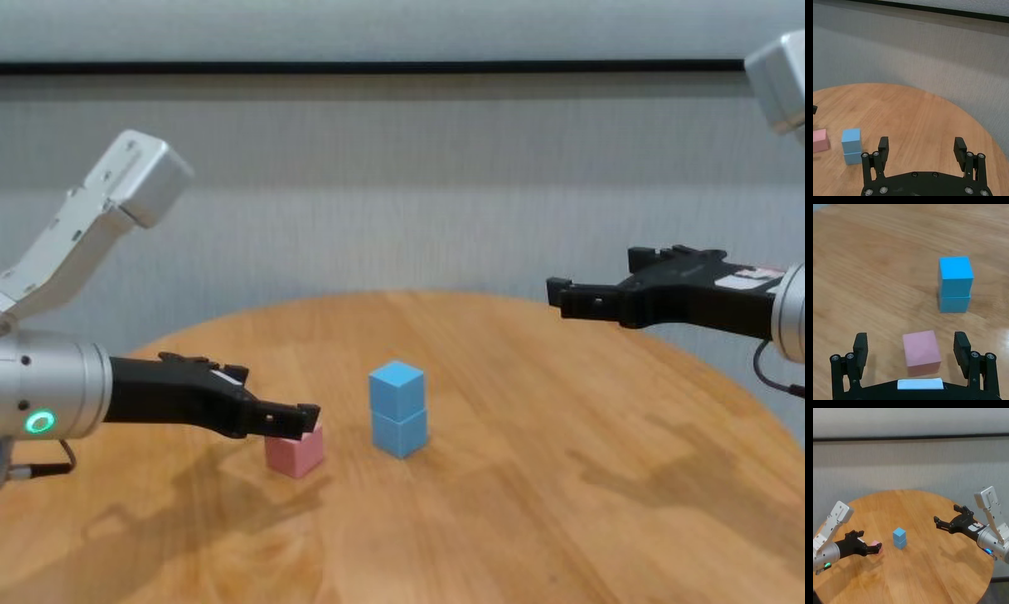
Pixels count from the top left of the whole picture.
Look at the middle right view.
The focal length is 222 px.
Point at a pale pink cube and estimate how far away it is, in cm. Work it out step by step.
Position in the image: (921, 351)
Opposite edges: (918, 332), (926, 374)
Span in the image = √((926 - 918)² + (374 - 332)²) = 43 px
True span ≈ 4.0 cm
Depth = focal length × true span / span in the image = 222 × 4.0 / 43 = 20.7 cm
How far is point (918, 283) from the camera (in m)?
0.284
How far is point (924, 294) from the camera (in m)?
0.272
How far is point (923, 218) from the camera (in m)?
0.374
